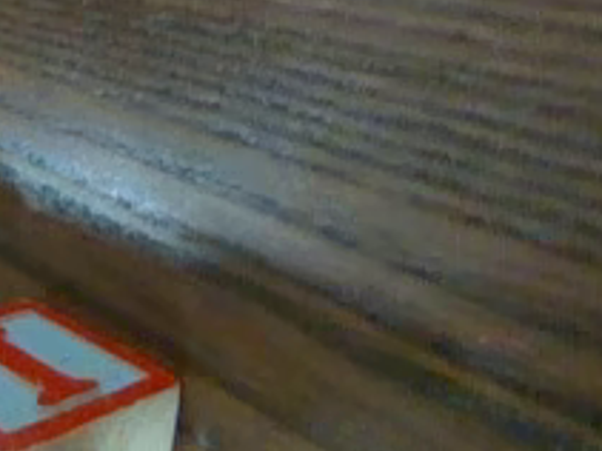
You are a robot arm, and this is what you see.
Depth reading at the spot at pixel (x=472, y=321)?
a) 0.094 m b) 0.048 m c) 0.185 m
a) 0.094 m
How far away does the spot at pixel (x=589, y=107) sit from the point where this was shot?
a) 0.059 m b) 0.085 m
b) 0.085 m
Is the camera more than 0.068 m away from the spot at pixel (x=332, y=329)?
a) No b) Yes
b) Yes
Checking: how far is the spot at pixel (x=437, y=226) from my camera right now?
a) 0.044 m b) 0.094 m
b) 0.094 m
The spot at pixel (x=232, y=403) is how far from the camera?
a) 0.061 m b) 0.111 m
b) 0.111 m
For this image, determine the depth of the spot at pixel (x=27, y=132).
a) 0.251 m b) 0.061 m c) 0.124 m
c) 0.124 m
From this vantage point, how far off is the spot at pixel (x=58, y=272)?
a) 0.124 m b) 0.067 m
a) 0.124 m
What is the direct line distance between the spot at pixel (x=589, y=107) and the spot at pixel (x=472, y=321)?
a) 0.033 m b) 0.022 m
b) 0.022 m
